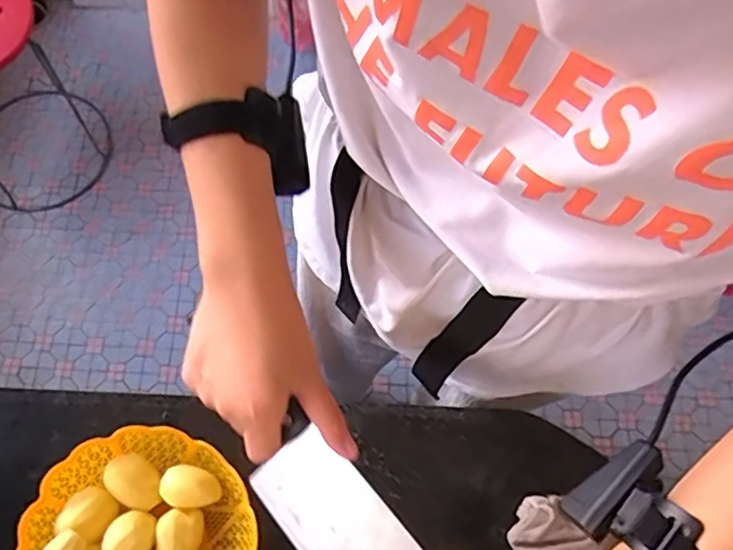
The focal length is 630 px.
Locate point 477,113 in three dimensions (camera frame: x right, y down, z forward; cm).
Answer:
(5.1, -7.5, 30.8)

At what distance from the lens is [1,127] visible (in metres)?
1.55

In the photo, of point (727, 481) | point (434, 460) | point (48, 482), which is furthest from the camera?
point (434, 460)

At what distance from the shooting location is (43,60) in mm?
1605

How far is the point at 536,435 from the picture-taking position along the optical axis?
632 millimetres

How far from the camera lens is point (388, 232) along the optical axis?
0.47m

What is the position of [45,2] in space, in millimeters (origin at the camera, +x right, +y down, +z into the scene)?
(-899, -757, 1721)

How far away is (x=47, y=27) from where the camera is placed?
65.20 inches

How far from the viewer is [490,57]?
0.29 m

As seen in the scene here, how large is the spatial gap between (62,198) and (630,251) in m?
1.48

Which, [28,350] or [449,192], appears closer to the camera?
[449,192]

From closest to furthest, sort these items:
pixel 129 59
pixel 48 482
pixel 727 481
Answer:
pixel 727 481, pixel 48 482, pixel 129 59

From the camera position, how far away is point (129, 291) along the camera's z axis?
143.9cm

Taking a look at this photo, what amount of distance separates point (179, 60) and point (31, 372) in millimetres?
1180

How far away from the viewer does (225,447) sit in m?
0.60

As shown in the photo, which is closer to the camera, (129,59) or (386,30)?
(386,30)

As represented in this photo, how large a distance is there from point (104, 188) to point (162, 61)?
1.25 meters

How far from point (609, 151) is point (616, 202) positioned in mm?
33

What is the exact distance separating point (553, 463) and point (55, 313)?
119.5 cm

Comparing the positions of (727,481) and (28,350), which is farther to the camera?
(28,350)

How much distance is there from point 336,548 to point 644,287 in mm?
273

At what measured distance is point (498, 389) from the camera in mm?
606

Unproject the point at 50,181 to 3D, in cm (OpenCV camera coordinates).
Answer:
(-79.1, -23.2, 151.4)
